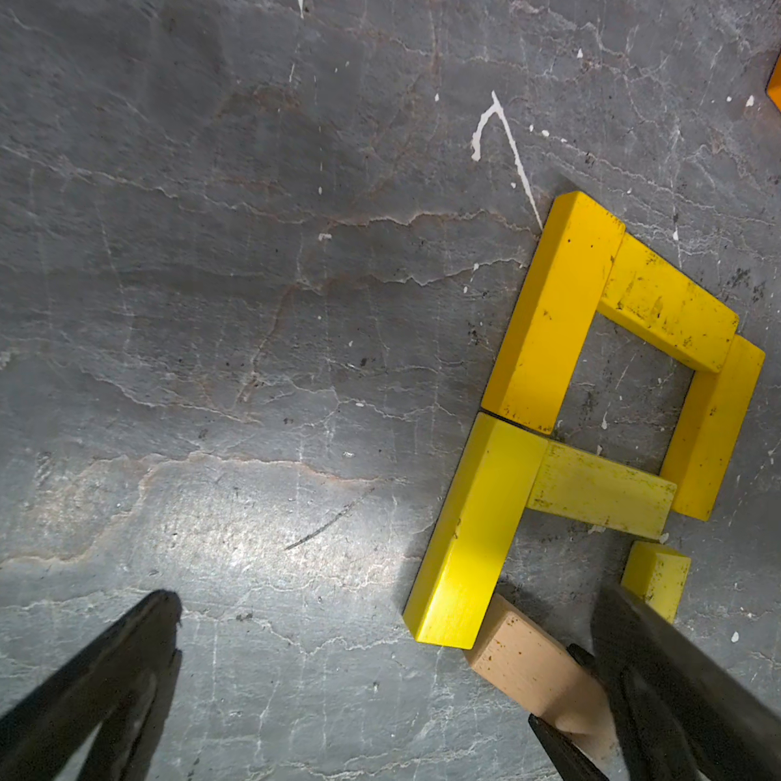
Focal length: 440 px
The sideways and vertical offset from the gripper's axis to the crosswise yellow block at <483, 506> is 39mm to the right and 38mm down.
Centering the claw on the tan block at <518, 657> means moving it 57mm to the right and 103mm down.
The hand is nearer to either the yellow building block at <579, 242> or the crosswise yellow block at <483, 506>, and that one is the crosswise yellow block.
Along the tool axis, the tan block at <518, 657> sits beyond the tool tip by 56mm.
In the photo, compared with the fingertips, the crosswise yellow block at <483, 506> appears higher.
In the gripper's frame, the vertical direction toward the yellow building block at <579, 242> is up.
